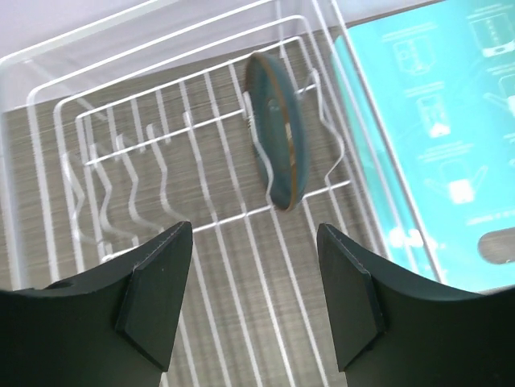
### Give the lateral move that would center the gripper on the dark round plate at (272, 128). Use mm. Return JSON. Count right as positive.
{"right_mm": 14}

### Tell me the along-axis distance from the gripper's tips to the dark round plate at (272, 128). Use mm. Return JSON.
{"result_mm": 134}

